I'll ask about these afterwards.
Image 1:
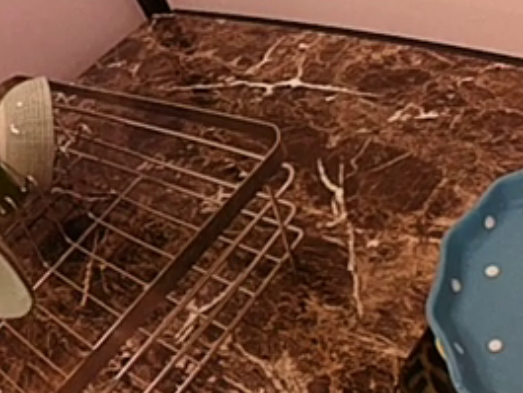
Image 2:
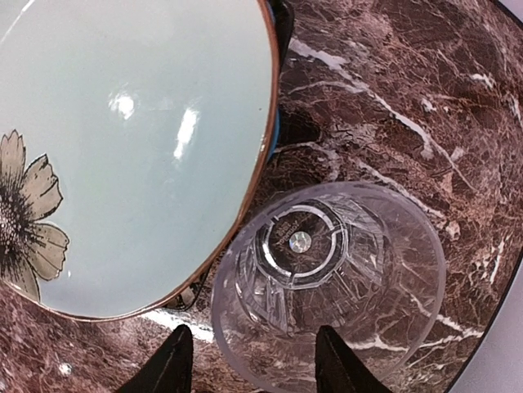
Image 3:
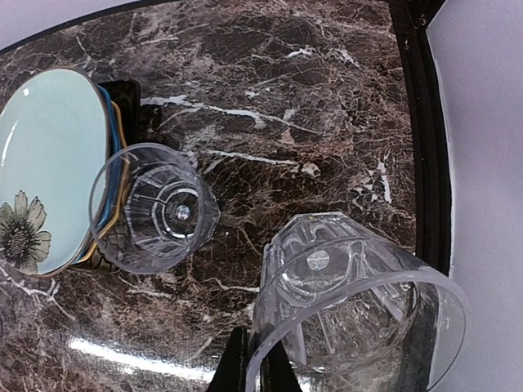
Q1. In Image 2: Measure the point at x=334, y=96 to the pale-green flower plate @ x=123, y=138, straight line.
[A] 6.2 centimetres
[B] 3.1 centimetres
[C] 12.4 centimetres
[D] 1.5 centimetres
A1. C

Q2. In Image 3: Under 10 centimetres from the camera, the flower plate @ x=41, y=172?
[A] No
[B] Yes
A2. A

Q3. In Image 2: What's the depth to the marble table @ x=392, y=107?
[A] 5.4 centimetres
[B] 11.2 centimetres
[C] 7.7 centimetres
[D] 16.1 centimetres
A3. D

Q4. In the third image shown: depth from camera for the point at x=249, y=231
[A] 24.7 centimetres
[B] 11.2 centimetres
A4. A

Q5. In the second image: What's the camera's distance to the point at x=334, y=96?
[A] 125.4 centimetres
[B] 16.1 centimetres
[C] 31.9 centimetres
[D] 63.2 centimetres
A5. B

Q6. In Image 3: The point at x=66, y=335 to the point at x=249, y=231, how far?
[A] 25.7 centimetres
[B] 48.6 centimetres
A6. A

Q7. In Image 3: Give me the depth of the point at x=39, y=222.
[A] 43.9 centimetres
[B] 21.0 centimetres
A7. B

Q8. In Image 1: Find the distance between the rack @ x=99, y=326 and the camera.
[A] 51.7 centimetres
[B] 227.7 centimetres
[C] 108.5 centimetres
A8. A

